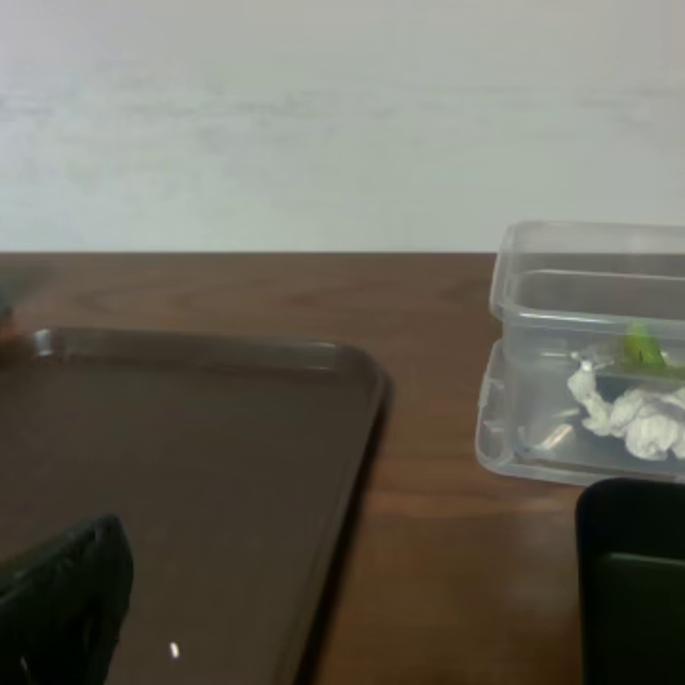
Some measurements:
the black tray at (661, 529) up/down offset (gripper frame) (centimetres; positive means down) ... 12.8
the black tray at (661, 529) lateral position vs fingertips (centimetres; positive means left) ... -11.1
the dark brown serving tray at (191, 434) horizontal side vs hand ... left
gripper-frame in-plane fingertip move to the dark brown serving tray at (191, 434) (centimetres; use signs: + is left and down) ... [14.1, 13.6]
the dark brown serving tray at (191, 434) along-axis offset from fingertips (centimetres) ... 24.4
